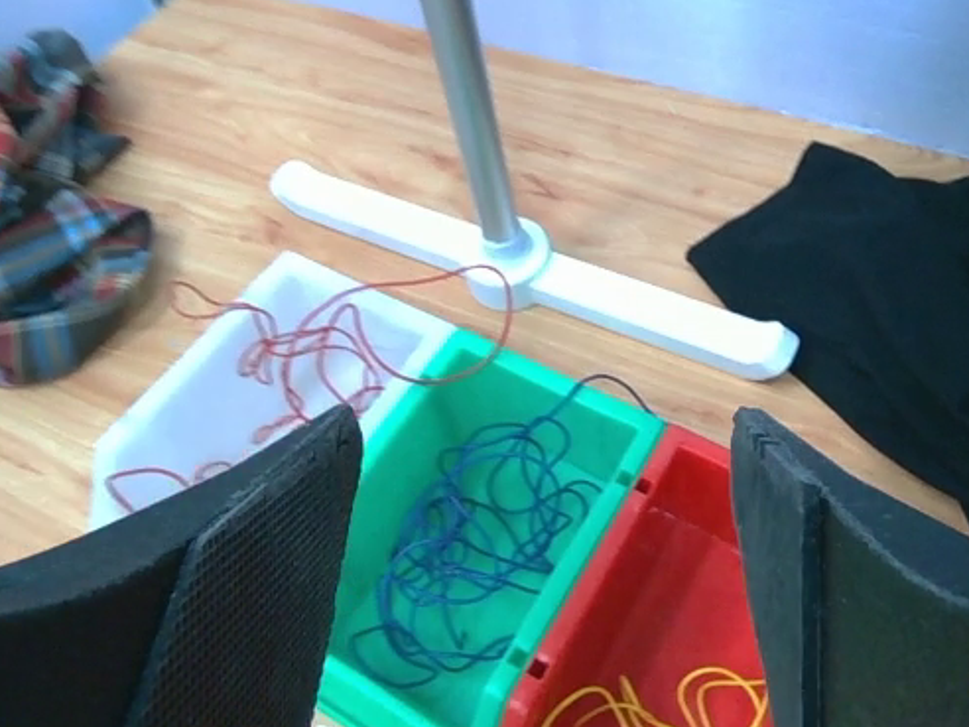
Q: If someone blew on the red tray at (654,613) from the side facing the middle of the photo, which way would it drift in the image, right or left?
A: Right.
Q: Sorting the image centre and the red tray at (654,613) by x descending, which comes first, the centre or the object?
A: The object.
